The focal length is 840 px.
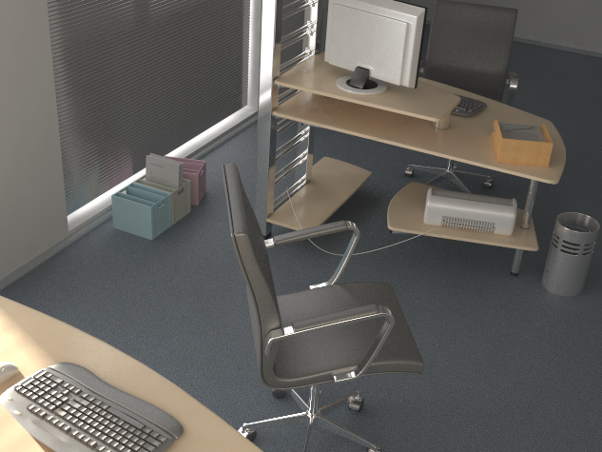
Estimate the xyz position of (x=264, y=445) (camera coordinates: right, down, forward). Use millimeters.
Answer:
(-135, 825, 3153)

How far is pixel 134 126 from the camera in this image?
187 inches

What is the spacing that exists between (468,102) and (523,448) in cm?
187

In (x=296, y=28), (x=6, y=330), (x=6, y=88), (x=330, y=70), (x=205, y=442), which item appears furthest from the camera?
(x=296, y=28)

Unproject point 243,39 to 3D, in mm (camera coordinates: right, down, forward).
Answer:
(-376, -1231, 5612)

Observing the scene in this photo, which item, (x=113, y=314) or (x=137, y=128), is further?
(x=137, y=128)

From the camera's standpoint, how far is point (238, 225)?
8.14 ft

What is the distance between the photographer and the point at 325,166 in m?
5.00

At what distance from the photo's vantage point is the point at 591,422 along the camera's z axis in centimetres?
337

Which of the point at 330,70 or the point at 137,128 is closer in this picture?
the point at 330,70

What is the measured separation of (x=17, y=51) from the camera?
145 inches

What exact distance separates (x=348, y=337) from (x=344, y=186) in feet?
6.58

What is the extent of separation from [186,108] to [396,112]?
61.1 inches

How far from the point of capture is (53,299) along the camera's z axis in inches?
154

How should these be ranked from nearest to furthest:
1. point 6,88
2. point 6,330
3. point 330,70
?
point 6,330
point 6,88
point 330,70

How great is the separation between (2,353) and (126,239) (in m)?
2.03

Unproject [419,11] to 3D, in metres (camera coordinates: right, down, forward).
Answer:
(0.53, -0.95, 3.74)

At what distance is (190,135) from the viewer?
5321 millimetres

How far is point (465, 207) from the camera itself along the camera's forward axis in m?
4.04

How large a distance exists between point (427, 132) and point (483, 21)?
4.13ft

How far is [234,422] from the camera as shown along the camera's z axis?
10.7 feet

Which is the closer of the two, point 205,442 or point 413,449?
point 205,442

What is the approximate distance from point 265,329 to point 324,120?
1.67 meters
